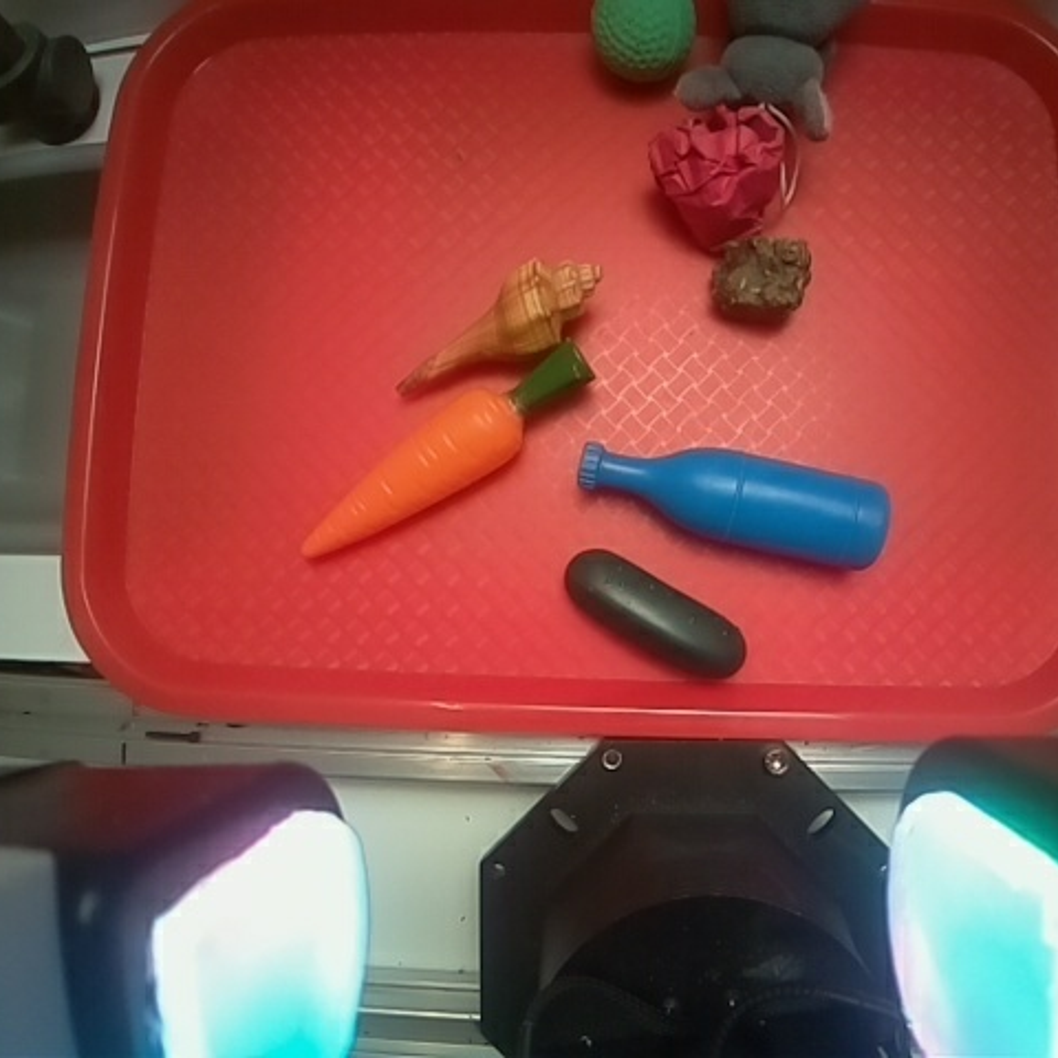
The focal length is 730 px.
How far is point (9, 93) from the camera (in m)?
0.269
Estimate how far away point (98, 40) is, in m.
0.299
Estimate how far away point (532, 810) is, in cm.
26.3
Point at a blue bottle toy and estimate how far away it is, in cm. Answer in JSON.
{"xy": [735, 497], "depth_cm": 25.3}
